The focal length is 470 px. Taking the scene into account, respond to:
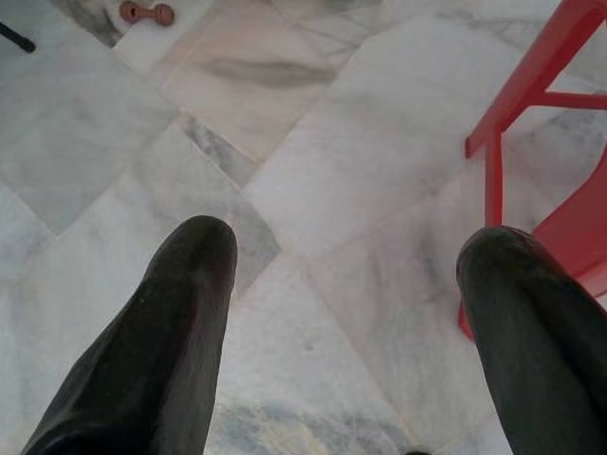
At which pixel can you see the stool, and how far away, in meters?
(588, 186), 0.345 meters

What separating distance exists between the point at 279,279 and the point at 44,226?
437mm

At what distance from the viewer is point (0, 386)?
0.730 metres

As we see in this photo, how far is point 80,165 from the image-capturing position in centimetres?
85.0

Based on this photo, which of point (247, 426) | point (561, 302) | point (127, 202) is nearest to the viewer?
point (561, 302)

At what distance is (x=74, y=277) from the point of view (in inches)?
30.63

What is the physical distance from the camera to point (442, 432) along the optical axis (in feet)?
2.008

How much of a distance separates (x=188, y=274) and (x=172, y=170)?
2.551 ft

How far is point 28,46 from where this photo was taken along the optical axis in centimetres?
93.3

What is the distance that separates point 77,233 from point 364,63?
588 millimetres

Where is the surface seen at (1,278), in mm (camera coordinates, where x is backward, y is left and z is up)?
(-798, 515, -87)

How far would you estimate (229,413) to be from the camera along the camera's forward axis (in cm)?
66.2

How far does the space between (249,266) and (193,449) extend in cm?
66.6

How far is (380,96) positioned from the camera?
2.666 ft

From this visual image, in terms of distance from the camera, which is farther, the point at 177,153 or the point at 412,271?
the point at 177,153

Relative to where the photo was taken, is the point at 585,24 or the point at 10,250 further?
the point at 10,250

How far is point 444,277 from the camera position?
0.685 meters

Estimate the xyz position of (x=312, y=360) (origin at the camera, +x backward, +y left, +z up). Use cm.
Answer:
(-67.0, -1.2, -19.4)
